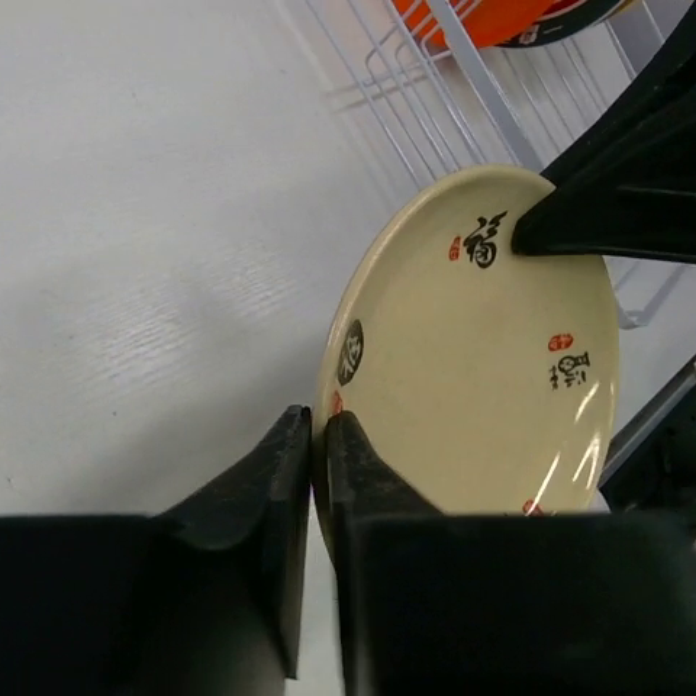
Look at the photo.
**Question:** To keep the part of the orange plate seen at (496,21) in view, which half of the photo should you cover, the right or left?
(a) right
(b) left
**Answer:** (b) left

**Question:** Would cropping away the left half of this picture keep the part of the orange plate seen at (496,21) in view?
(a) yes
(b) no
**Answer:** (a) yes

